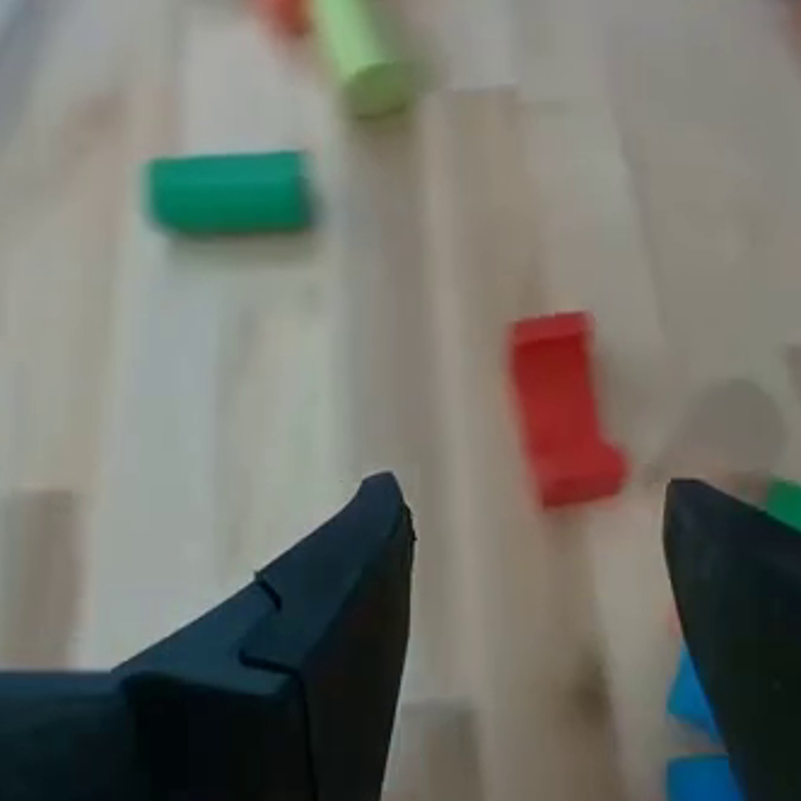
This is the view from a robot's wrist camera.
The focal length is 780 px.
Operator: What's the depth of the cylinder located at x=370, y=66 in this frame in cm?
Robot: 32.9 centimeters.
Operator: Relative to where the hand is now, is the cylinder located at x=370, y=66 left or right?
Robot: Left.
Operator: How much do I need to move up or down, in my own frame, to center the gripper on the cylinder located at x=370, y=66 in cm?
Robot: Up by 6.9 centimeters.
